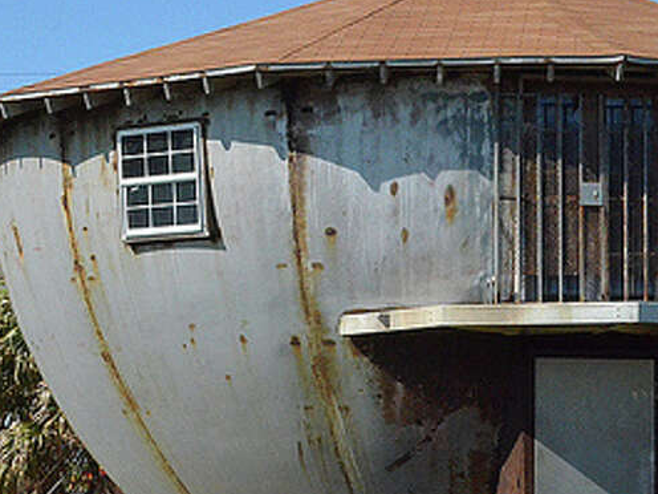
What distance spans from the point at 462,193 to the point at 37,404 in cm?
1056

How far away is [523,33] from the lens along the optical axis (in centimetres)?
1619

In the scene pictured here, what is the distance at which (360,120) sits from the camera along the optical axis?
1573 centimetres

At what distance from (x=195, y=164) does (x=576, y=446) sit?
404 centimetres

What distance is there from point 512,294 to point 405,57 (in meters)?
2.13

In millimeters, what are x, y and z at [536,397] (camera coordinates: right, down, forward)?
(1751, 1274, 15797)

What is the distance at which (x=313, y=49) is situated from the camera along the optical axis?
16118mm

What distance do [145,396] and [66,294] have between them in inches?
49.3

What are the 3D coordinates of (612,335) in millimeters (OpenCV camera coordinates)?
(2392, 748, 15757)

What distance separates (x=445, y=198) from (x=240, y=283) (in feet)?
6.31

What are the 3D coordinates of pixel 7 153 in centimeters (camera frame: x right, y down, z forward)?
(-306, -89, 1834)

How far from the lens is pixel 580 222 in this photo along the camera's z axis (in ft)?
50.6

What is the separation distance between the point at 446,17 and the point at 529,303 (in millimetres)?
3173

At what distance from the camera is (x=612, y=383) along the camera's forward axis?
1587 cm

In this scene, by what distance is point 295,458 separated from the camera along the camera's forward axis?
16.5 m

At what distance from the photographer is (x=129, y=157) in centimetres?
1662

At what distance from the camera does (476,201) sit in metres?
15.5

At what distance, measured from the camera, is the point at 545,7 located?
57.4ft
